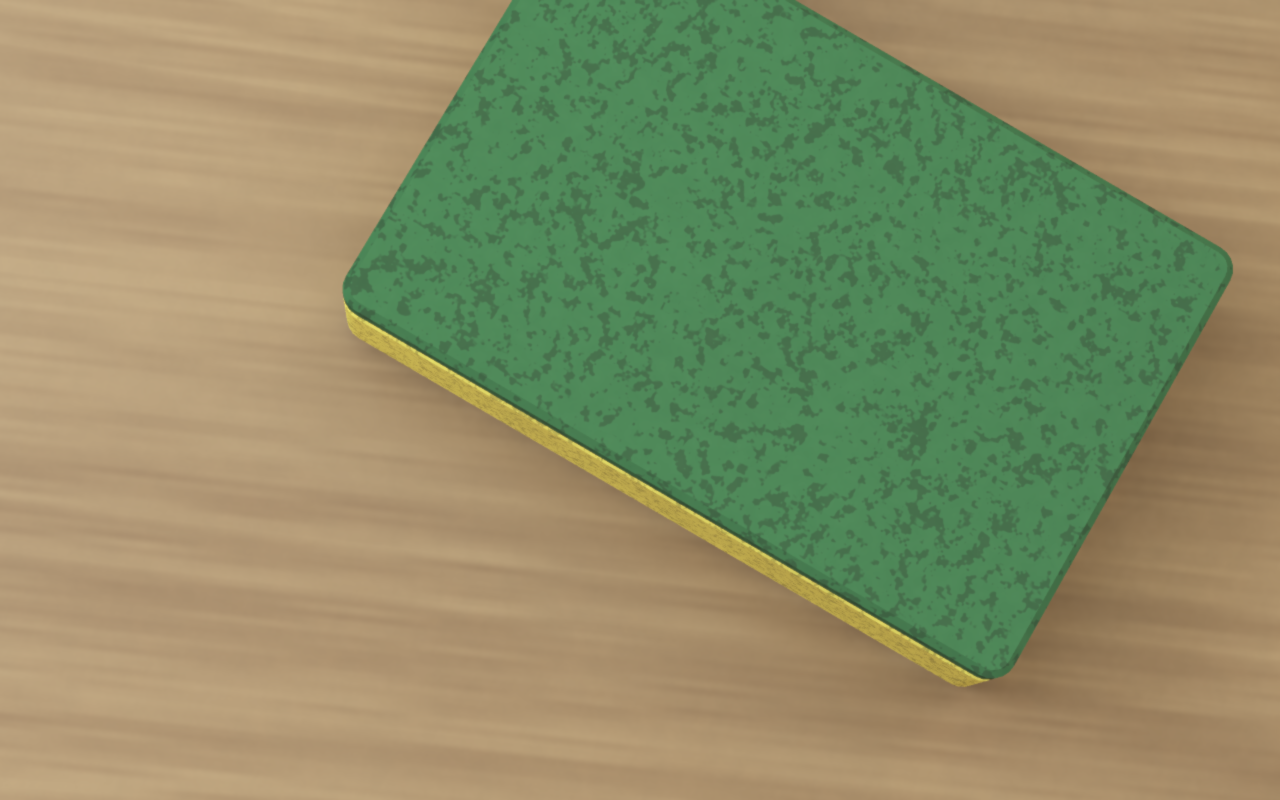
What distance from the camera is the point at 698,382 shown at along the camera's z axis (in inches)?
17.64

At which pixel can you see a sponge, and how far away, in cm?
[792, 305], 45.0 cm

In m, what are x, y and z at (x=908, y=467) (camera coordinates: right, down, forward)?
(0.035, 0.009, 0.448)

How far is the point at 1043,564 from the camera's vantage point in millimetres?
448

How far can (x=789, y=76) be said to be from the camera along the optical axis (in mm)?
454

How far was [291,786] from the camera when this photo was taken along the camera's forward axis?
467 millimetres

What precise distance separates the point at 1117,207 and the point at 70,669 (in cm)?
15.3

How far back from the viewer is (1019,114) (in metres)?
0.484

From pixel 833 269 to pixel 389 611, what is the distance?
3.04 inches

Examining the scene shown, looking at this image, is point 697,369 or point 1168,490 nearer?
point 697,369

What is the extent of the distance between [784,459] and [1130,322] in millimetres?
49

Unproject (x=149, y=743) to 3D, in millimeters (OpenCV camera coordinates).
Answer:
(-66, 46, 466)

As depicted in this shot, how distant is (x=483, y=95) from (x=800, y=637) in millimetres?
86

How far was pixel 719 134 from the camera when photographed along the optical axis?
1.484 ft

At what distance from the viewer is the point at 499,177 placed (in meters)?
0.450

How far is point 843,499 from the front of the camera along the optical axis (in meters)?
0.447

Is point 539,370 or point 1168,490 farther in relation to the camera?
point 1168,490
